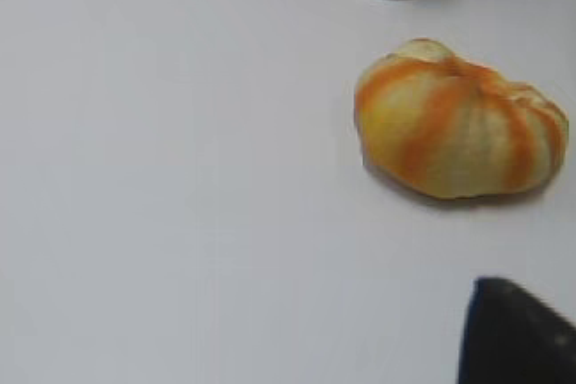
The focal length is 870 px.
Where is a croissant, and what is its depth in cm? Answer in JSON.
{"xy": [459, 120], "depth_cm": 39.8}
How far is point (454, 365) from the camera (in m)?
0.361
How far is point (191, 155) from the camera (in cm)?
43.3
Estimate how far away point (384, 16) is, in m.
0.523
